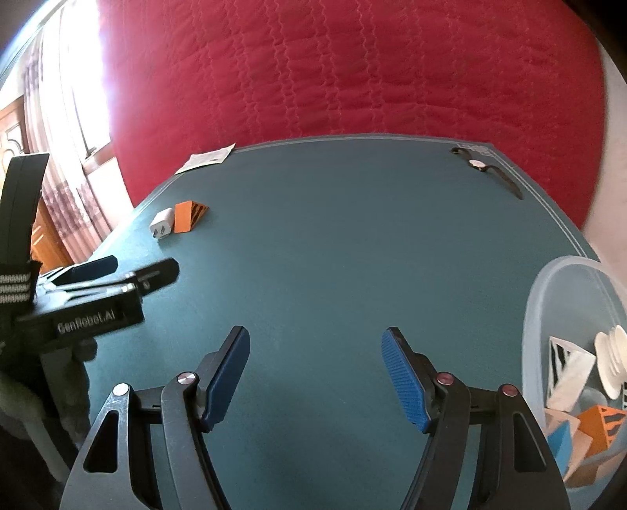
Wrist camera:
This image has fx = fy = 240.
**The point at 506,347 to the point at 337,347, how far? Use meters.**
My estimate is 0.119 m.

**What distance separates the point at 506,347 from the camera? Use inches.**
4.8 in, roughly.

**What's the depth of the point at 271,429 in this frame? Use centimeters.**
Estimated at 11.4 cm.

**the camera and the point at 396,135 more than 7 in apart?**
yes

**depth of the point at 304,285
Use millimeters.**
It's about 191 mm away.

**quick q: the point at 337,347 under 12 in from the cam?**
yes

